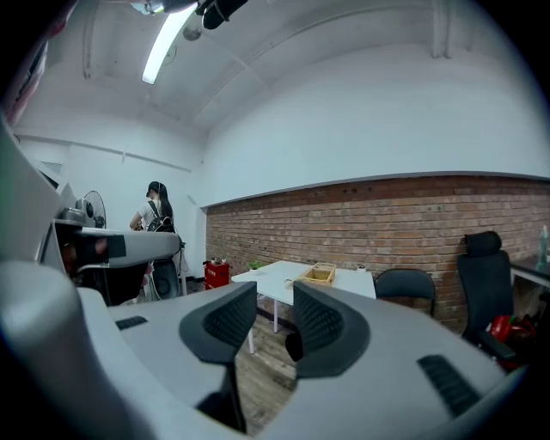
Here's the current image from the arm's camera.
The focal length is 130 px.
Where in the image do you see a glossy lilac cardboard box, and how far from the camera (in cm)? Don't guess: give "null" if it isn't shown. null
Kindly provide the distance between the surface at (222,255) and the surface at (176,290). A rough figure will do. 78 centimeters
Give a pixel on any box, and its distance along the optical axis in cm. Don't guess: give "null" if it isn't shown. (320,273), 70 centimeters
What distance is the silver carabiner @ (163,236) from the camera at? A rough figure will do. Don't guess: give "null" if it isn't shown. null
